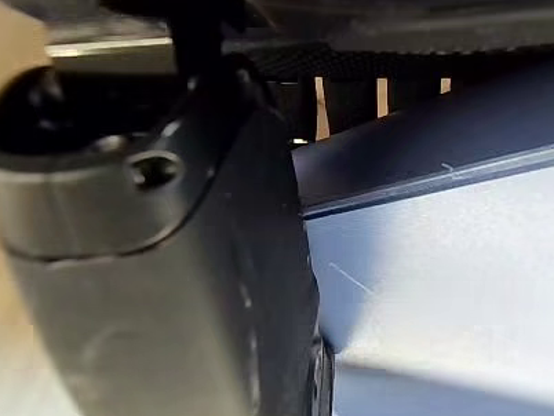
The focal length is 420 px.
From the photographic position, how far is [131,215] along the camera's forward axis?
0.050 metres

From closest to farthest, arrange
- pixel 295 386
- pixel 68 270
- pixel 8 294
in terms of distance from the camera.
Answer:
pixel 68 270 < pixel 295 386 < pixel 8 294

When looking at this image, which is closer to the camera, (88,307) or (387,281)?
(88,307)

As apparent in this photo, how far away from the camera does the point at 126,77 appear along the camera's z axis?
5.5 centimetres

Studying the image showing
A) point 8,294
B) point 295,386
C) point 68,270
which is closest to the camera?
point 68,270

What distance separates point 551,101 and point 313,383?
0.068 meters

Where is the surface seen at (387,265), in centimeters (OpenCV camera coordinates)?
(2.2, 1.1, 7.9)

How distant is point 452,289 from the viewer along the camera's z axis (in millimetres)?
75

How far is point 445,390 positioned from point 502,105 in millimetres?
64

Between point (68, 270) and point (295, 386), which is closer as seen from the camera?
point (68, 270)

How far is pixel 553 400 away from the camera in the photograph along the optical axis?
3.02 inches

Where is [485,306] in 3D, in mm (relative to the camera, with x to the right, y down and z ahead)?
(38, 19, 73)

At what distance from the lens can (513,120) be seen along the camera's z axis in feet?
0.201

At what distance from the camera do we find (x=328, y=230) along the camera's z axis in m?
0.082

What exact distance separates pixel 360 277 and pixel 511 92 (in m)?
0.046

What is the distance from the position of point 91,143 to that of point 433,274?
5.9 cm

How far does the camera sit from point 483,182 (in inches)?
2.41

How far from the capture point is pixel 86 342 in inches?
2.35

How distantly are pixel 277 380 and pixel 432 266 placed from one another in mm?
33

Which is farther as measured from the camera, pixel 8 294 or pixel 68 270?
pixel 8 294

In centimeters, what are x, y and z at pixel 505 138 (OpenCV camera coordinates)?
(3.6, -1.1, 6.1)

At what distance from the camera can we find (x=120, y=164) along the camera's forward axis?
47 millimetres
